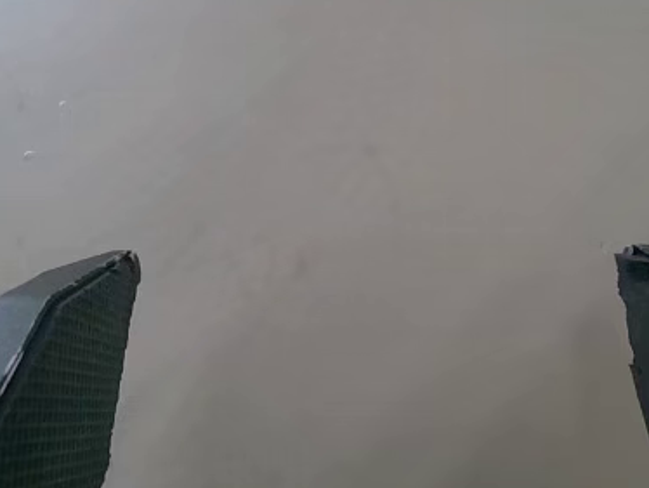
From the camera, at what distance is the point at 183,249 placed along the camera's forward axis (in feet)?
0.567

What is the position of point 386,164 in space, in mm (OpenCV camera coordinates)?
(17, -21, 183)

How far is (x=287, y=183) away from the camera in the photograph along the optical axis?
18.3 centimetres

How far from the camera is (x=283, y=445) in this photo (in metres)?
0.120

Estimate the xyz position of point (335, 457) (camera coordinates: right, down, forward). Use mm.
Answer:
(2, 35, 116)

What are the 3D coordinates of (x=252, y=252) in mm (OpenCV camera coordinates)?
(-18, 2, 170)

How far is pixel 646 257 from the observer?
94mm

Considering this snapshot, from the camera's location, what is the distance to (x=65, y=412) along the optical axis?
0.074 m

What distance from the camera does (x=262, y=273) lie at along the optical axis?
0.541 ft

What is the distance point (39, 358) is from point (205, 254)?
0.103 m

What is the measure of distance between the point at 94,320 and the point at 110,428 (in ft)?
0.049

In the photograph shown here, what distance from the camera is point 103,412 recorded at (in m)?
0.087

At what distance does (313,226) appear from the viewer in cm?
17.3

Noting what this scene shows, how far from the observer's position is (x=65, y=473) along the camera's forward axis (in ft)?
0.241

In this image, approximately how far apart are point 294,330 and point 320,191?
0.044 meters
